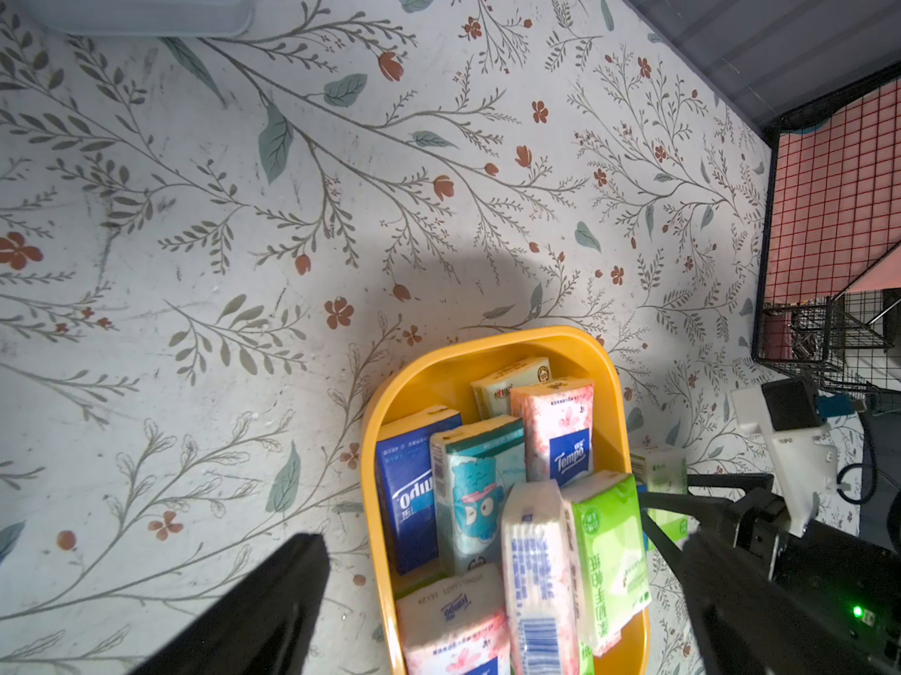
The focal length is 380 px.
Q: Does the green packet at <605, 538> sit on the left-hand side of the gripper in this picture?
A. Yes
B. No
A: B
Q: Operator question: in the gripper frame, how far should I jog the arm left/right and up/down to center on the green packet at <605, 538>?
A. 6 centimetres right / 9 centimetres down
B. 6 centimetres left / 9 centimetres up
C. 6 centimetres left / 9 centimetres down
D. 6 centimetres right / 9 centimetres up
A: A
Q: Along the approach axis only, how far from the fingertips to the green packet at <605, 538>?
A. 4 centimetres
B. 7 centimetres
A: B
